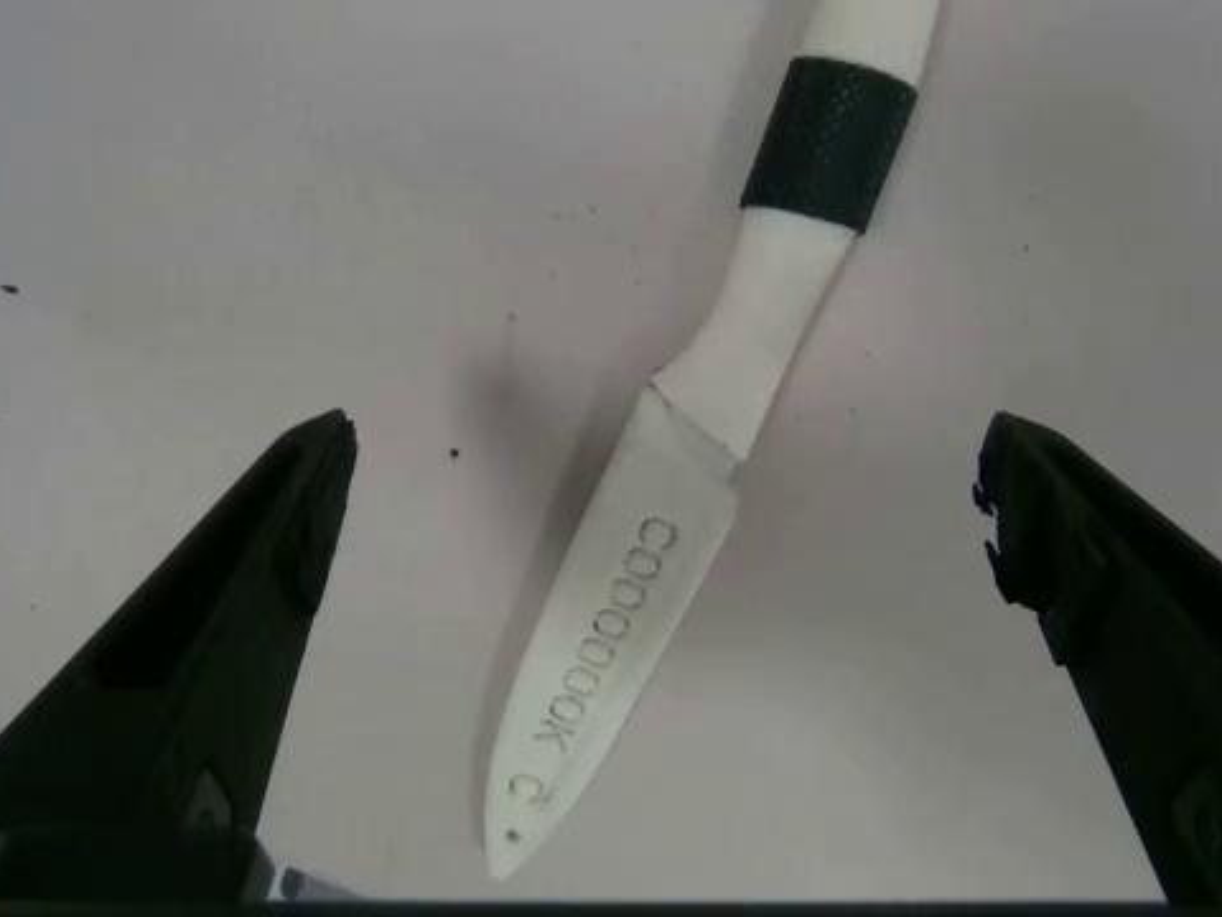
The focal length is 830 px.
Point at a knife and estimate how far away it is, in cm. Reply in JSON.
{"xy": [658, 520], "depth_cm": 17.4}
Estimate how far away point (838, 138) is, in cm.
15.2
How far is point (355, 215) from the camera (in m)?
0.164
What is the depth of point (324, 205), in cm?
16.4
